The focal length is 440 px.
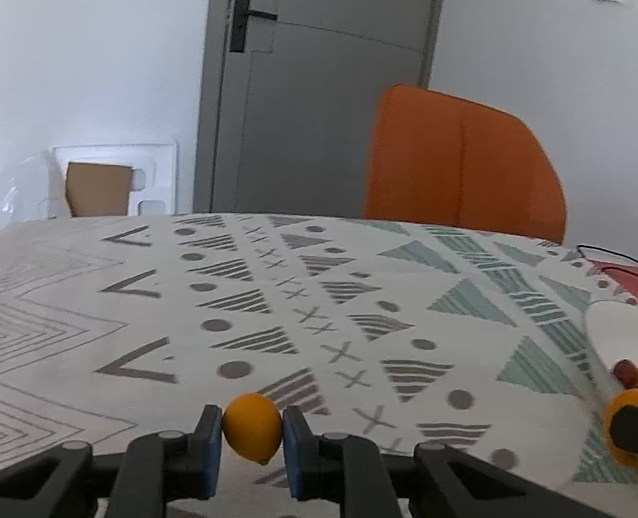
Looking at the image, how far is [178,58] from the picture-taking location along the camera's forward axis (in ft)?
4.54

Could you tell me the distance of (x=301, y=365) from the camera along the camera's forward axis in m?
0.24

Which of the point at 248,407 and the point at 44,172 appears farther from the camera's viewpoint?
the point at 44,172

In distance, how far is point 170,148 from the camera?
4.900ft

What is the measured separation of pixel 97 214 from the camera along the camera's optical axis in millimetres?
1449

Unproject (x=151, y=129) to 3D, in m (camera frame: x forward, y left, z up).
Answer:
(1.463, 0.583, 0.480)

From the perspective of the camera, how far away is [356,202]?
6.003ft

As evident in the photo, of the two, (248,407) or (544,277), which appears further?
(544,277)

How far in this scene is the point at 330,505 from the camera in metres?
0.17

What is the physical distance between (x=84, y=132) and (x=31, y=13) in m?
0.51

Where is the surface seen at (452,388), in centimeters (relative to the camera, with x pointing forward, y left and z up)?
(25.4, -8.4, -7.6)

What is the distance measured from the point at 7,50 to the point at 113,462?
5.485 ft

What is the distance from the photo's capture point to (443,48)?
5.199 ft

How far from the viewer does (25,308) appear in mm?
244

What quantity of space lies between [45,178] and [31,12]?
2.062 feet

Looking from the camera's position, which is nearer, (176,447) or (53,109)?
(176,447)

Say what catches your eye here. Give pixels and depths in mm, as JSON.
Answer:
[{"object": "small yellow-orange citrus fruit", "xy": [252, 427], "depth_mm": 127}, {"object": "plate", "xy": [614, 319], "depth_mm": 328}, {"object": "grey door", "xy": [318, 64], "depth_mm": 1544}]

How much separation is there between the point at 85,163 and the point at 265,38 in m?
0.78
